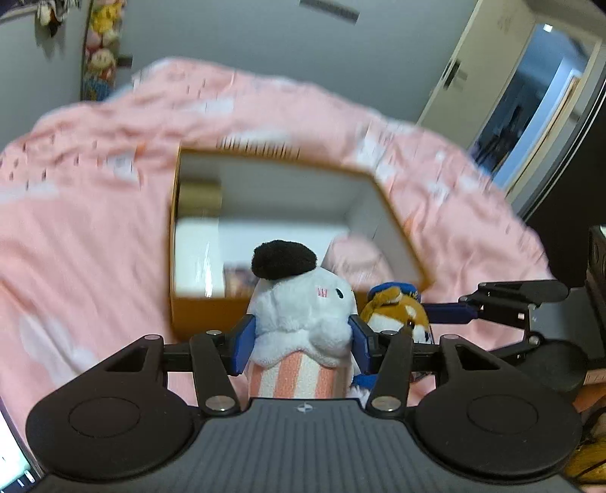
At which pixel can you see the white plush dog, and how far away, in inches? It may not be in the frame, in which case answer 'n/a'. [303, 314], 5.5 inches
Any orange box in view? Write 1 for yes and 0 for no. 1
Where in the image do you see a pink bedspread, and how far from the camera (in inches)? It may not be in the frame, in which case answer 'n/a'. [94, 227], 10.9 inches
